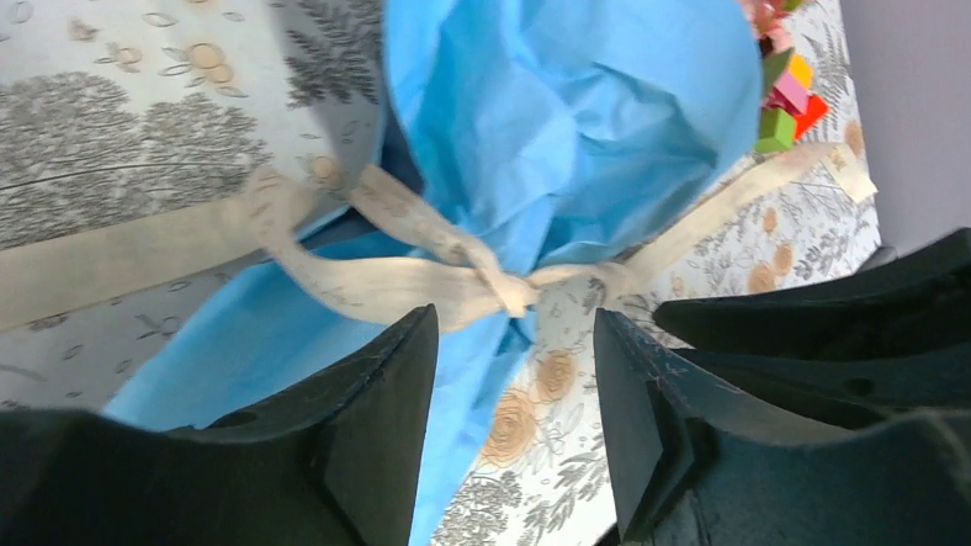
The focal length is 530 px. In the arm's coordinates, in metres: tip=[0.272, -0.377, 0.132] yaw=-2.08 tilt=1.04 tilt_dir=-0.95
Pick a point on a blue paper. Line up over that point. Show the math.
Blue paper: at (574, 70)
Where the gripper would land: (447, 312)
Offset right in the picture ≈ 0.049 m
Offset up in the picture ≈ 0.091 m
Picture right, in the arm's axes = (cos(yaw), sin(yaw)) = (cos(-2.08), sin(-2.08)) = (-0.487, -0.873)
Picture up, in the arm's axes = (-sin(yaw), cos(yaw)) = (0.873, -0.487)
Move = offset right × picture right + offset up × picture up = 0.049 × (-0.487, -0.873) + 0.091 × (0.873, -0.487) = (0.056, -0.087) m
Goal = tip + move = (0.272, -0.377) + (0.056, -0.087) = (0.328, -0.464) m
Distance to move = √(0.056² + (-0.087)²) = 0.103 m
Lined up already (within 0.02 m)? 0.103 ≥ 0.02, so no
